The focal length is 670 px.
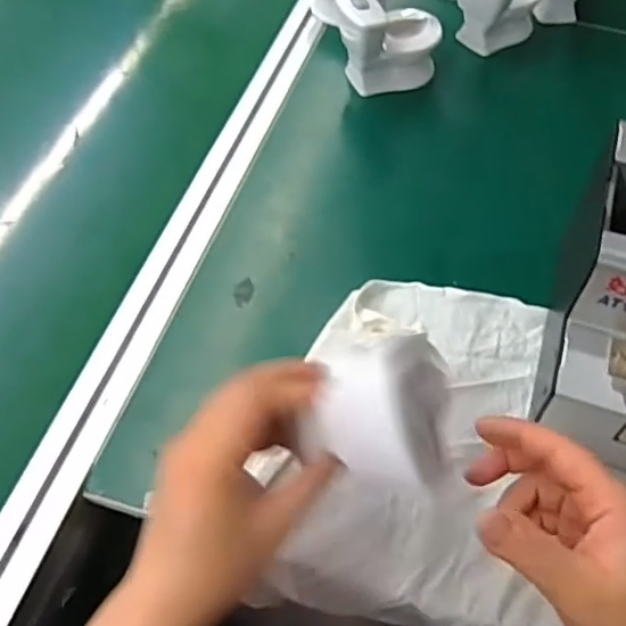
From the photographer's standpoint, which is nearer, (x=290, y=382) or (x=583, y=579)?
(x=583, y=579)

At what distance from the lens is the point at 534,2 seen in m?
0.632

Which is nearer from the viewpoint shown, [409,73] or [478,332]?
[478,332]

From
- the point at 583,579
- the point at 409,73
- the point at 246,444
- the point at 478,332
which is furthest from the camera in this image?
the point at 409,73

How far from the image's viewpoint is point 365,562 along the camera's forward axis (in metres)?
0.432

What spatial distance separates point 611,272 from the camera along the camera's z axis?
367 millimetres

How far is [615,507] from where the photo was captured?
1.046 feet

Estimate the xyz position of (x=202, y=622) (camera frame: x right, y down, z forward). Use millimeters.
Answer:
(-51, 144, 344)

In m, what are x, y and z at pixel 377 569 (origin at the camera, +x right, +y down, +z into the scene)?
(0.041, 0.155, 0.429)

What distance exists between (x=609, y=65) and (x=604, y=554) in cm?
52.3

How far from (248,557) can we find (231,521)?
0.021 meters

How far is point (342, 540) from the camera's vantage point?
17.25 inches

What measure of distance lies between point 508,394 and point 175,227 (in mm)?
299

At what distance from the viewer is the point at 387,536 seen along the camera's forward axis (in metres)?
0.436

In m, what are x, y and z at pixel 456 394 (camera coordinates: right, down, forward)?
(0.104, 0.057, 0.477)

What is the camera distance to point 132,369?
1.655ft

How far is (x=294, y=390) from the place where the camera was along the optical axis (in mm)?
364

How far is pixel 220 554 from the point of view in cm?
34.6

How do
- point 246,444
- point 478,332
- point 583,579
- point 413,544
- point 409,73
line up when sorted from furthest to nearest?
point 409,73 > point 478,332 > point 413,544 > point 246,444 > point 583,579

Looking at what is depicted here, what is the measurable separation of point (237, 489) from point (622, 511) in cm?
18.6

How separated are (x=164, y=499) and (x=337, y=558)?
13.7cm

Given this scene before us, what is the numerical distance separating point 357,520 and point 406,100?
0.399 m
